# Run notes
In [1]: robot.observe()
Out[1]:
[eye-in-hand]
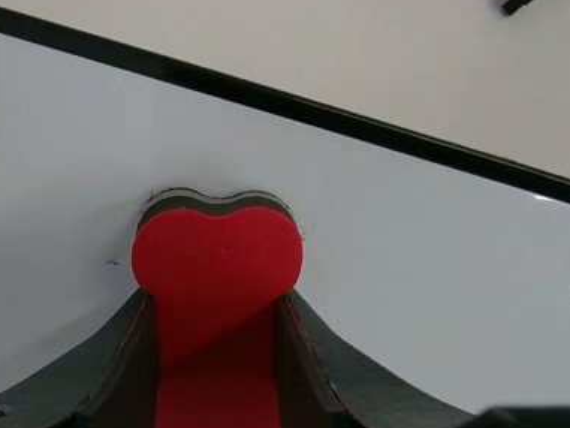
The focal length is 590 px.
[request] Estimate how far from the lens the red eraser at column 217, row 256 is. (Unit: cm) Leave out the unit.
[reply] 13
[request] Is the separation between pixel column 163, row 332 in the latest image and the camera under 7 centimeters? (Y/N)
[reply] N
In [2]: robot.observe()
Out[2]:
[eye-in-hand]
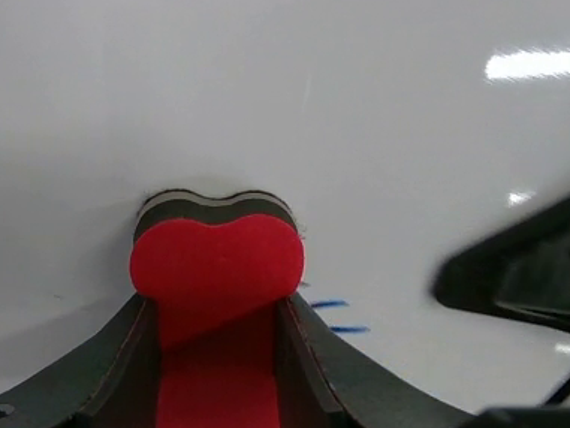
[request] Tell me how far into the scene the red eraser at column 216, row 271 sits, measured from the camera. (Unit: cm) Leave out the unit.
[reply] 12
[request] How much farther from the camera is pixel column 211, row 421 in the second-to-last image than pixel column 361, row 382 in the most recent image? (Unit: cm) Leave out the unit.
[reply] 5
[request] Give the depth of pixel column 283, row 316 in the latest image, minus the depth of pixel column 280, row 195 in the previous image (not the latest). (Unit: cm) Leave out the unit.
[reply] -3
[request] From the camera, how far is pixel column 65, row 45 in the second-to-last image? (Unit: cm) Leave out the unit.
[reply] 14
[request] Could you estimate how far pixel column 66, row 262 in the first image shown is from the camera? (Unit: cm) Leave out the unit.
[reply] 15
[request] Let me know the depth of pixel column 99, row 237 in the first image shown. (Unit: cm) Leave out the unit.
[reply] 15
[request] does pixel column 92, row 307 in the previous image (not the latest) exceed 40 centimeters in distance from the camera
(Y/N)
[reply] N
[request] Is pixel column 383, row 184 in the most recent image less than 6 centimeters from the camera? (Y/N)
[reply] N
